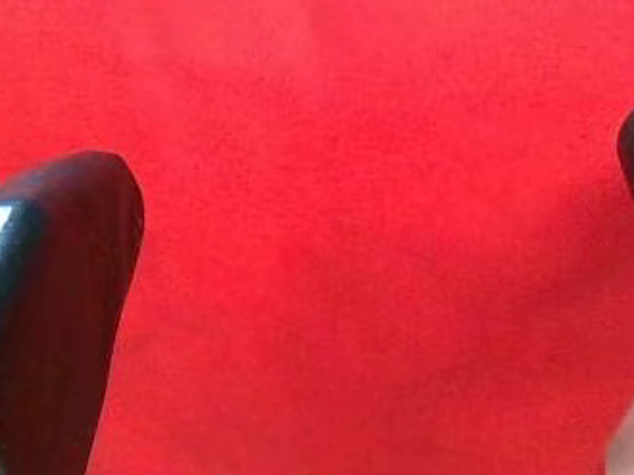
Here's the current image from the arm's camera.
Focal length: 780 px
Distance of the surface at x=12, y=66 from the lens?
around 21.1 cm
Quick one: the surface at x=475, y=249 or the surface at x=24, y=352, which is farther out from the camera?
the surface at x=475, y=249
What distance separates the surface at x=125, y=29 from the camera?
around 19.5 cm
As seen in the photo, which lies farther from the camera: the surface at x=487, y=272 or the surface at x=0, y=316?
the surface at x=487, y=272
